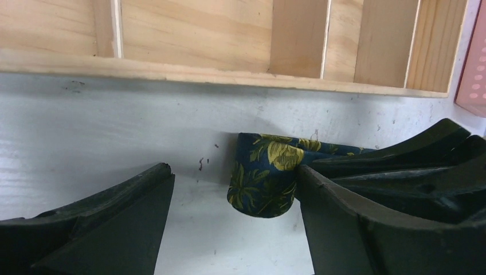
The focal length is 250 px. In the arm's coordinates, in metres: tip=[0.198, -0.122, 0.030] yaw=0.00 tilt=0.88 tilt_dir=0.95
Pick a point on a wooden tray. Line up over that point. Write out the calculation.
Wooden tray: at (189, 71)
Where the gripper would land: (233, 168)
Gap right in the image ~ -0.036 m
Gap up in the image ~ 0.053 m
Image right, in the arm's axes = (cos(yaw), sin(yaw)) = (cos(0.00), sin(0.00)) = (1.000, 0.000)
Image up, in the arm's axes = (-sin(yaw), cos(yaw)) = (0.000, 1.000)
Move = gap right * image right + gap up * image up = -0.036 * (1.000, 0.000) + 0.053 * (0.000, 1.000) = (-0.036, 0.053) m
Target = tip + move = (0.198, -0.122) + (-0.036, 0.053) = (0.162, -0.069) m
Length of the move = sqrt((-0.036)**2 + 0.053**2) = 0.064 m
Lined up already (within 0.02 m)? 0.064 >= 0.02, so no
